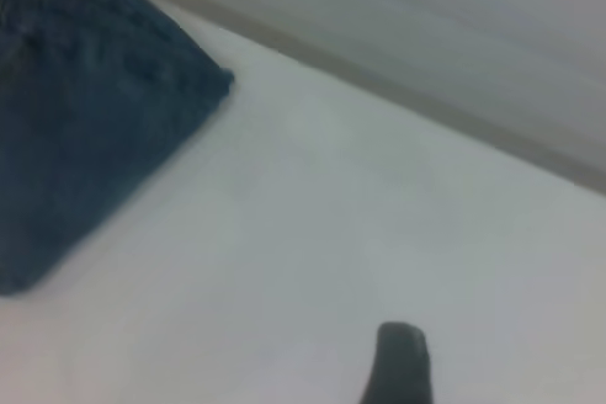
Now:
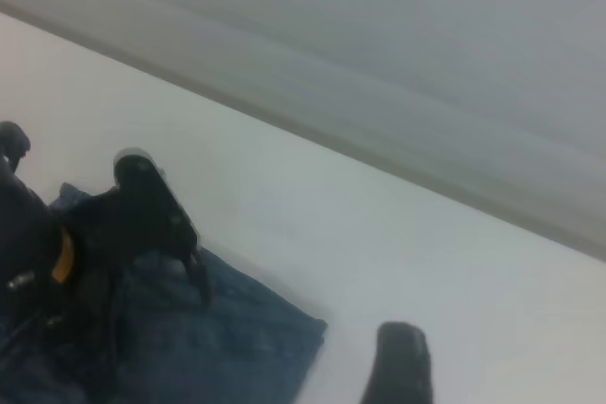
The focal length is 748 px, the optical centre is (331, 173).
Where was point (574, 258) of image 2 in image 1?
[586, 199]
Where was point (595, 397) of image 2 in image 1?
[599, 349]
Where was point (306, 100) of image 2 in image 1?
[300, 18]
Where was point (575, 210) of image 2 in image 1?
[590, 144]
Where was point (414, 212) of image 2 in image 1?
[414, 147]
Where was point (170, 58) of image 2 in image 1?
out of view
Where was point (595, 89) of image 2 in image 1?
out of view
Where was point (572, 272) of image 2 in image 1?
[582, 215]
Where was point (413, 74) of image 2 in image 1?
out of view
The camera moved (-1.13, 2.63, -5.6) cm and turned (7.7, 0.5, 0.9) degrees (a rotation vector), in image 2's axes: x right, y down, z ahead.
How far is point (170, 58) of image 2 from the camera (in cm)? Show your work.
Same point in image 1: out of view, so can't triangulate
Depth: about 78.8 cm
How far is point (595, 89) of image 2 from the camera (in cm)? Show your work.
Same point in image 1: out of view, so can't triangulate
Depth: about 60.1 cm
